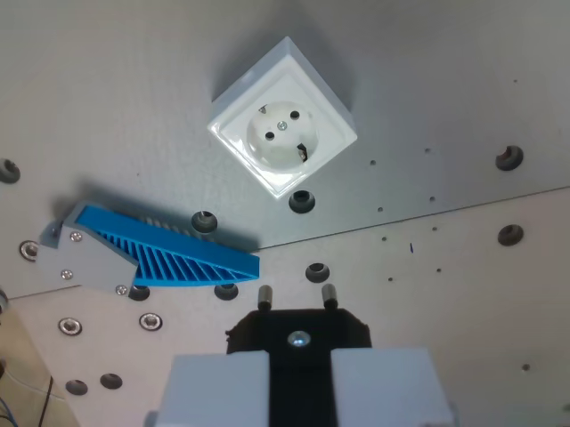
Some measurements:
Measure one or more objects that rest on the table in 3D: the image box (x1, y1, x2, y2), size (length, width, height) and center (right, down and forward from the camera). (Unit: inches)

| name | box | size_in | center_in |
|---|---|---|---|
| white power socket | [208, 37, 357, 198] | [2.4, 2.4, 2.1] | [-0.1, -2.3, 12.3] |
| blue ribbed plastic finger | [77, 206, 259, 286] | [4.6, 1.3, 1.4] | [-3.1, 1.1, 14.4] |

